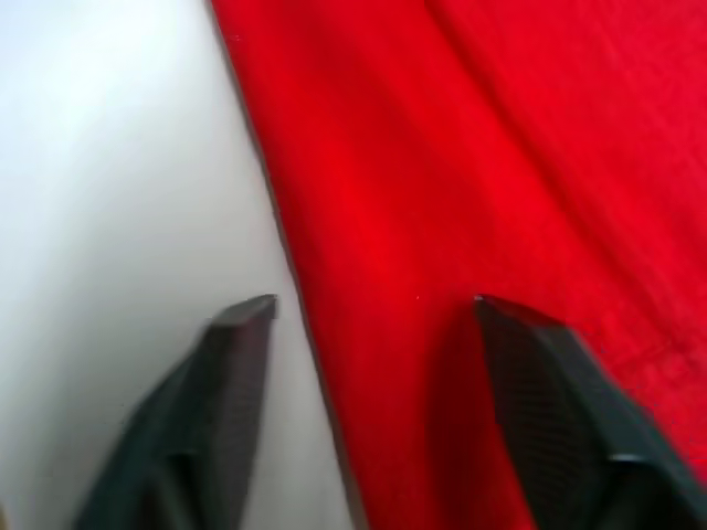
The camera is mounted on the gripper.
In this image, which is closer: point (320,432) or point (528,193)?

point (320,432)

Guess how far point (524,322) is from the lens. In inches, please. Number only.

3.0

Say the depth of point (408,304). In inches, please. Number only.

4.1

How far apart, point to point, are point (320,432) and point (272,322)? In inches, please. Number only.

1.0

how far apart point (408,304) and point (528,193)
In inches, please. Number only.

1.8

